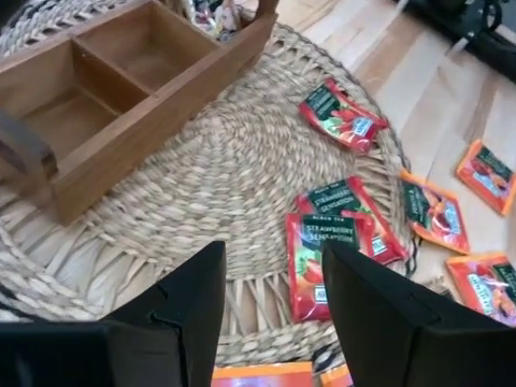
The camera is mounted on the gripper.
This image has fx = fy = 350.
Query: Which of the two, the brown wooden tray at (67,112) or the green label at (506,274), is closer to the gripper's fingertips right now?
Result: brown wooden tray
Query: So in this shot, is the red tea sachet at (332,112) right or left of the green label at (506,274)?
Result: left
Query: Can you tell me whether moving the gripper 100 mm forward would bring its fingertips beyond the red tea sachet at (332,112)?
Result: no
Query: Down or up: in the picture, where is the red tea sachet at (332,112) compared with the green label at (506,274)?
Result: up
